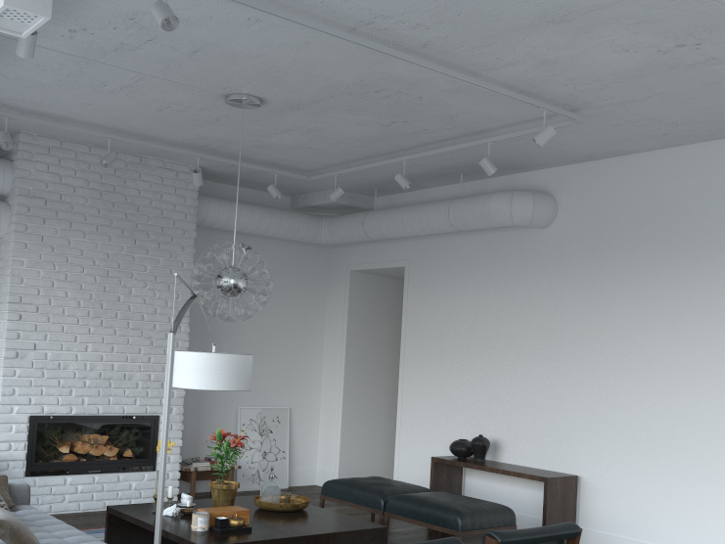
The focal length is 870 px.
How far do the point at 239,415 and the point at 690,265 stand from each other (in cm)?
495

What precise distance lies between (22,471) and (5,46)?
144 inches

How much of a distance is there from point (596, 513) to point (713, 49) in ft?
12.5

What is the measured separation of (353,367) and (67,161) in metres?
3.77

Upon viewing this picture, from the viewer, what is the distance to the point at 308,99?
6.02 meters

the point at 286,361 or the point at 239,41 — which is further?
the point at 286,361

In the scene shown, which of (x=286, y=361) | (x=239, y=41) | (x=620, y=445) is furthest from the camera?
(x=286, y=361)

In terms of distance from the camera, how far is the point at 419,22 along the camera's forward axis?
4539 mm

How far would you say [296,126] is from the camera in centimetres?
676

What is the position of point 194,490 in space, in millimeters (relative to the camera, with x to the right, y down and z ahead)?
(-1610, 2095, 8301)

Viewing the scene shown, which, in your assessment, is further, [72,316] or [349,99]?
[72,316]

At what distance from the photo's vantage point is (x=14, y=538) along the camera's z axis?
378cm

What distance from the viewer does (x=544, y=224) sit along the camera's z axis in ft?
24.5

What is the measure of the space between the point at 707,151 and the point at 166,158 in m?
4.73

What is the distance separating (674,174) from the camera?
658cm

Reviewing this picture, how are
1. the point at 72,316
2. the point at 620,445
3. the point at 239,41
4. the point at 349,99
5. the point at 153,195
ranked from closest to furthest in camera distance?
the point at 239,41 → the point at 349,99 → the point at 620,445 → the point at 72,316 → the point at 153,195

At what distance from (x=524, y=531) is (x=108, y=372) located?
4793mm

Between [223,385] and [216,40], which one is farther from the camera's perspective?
[216,40]

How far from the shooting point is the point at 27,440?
7356mm

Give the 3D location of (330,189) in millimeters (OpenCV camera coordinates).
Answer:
(-336, -865, 9187)

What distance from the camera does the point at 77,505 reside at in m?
7.57

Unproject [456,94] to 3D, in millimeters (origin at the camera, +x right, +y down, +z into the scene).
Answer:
(613, -1154, 5684)

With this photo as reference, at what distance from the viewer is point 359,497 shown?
6.80 metres
